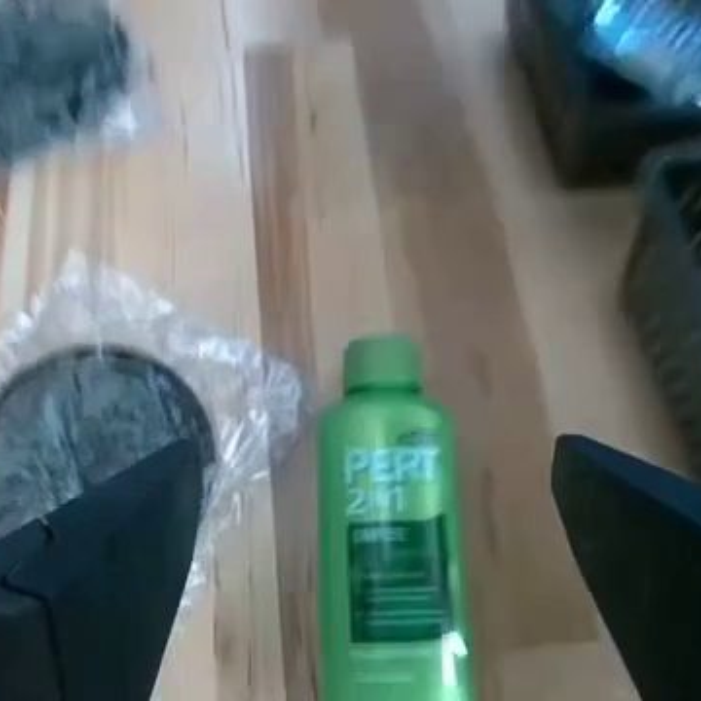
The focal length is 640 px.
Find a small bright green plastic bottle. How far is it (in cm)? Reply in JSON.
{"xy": [374, 516], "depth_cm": 16.3}
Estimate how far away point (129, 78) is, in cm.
24.7
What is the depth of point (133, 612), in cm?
7.6
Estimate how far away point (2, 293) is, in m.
0.212
